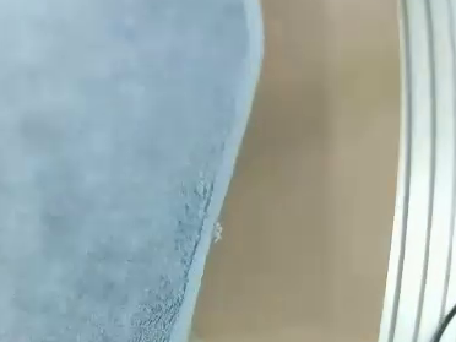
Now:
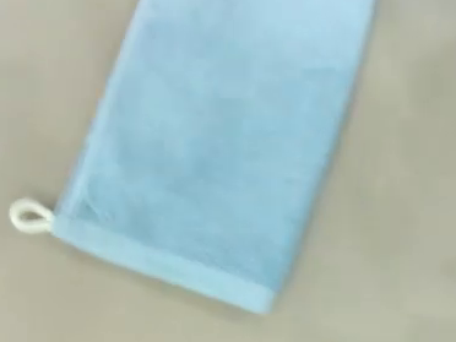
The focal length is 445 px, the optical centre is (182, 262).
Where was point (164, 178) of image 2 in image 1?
out of view
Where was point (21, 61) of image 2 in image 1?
out of view
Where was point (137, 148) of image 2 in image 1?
out of view
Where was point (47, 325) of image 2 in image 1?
out of view
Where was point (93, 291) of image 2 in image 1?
out of view
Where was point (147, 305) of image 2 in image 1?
out of view
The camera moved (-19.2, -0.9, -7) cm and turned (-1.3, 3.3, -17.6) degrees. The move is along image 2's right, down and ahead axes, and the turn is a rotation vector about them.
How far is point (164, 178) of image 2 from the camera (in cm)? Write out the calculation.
Match in image 1: out of view, so can't triangulate
Depth ≈ 31.4 cm
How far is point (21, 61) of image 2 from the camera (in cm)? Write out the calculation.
Match in image 1: out of view, so can't triangulate
Depth ≈ 29.8 cm
